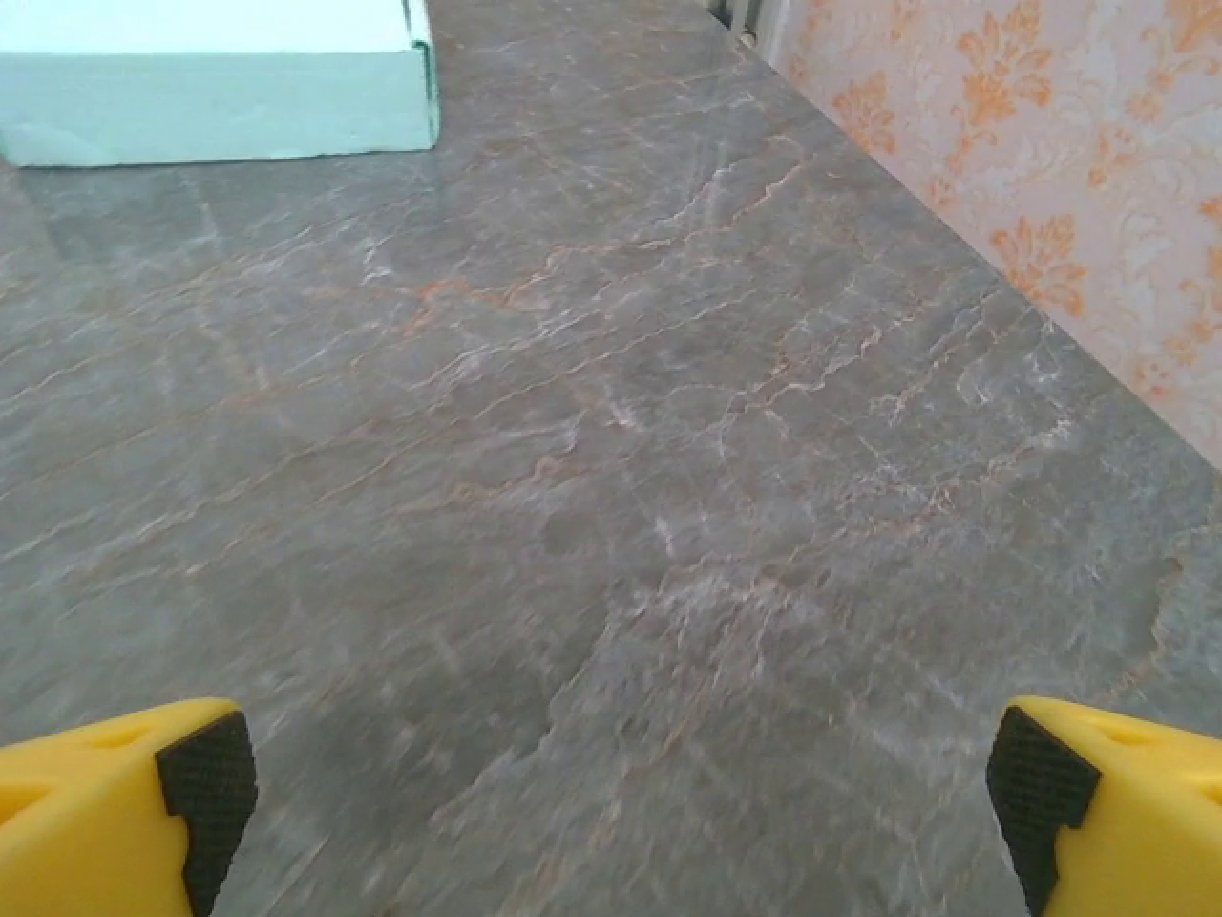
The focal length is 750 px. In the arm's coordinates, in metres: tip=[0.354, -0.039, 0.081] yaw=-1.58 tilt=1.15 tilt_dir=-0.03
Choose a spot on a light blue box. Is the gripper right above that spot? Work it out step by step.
Light blue box: pixel (107, 81)
Where the gripper would land: (602, 856)
Gap right in the image ≈ -0.176 m
Gap up in the image ≈ 0.227 m
Image right, in the arm's axes = (cos(yaw), sin(yaw)) = (cos(-1.58), sin(-1.58)) = (-0.009, -1.000)
Image up, in the arm's axes = (-sin(yaw), cos(yaw)) = (1.000, -0.009)
Move = gap right × image right + gap up × image up = -0.176 × (-0.009, -1.000) + 0.227 × (1.000, -0.009) = (0.229, 0.174) m
New position = tip + move = (0.354, -0.039) + (0.229, 0.174) = (0.583, 0.135) m
Distance to move = √(0.229² + 0.174²) = 0.288 m
Lined up (within 0.02 m)? 0.288 ≥ 0.02, so no
